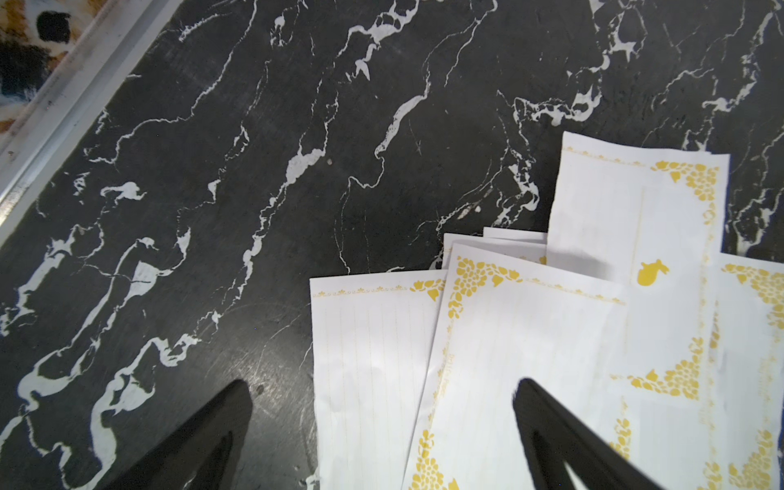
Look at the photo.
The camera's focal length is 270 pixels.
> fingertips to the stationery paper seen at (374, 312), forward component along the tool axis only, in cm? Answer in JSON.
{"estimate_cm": 6.7}
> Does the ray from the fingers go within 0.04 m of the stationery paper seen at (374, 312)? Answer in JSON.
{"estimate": true}
